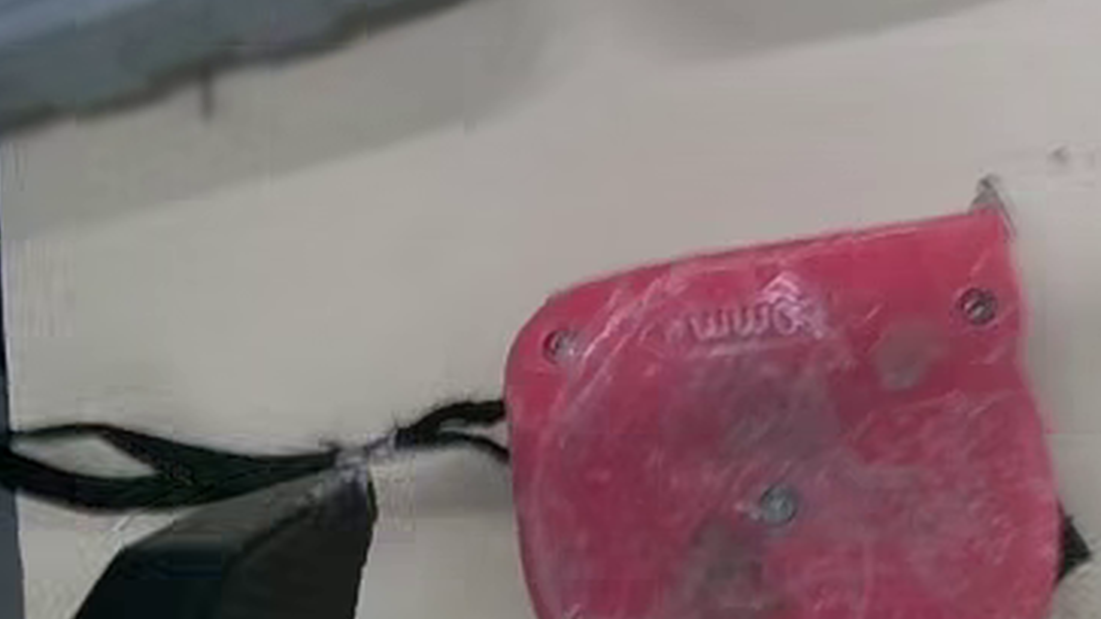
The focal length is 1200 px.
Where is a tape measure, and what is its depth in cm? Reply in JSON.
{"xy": [796, 480], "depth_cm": 12.1}
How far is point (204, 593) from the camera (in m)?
0.070
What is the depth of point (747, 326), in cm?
12.4
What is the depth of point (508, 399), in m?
0.127
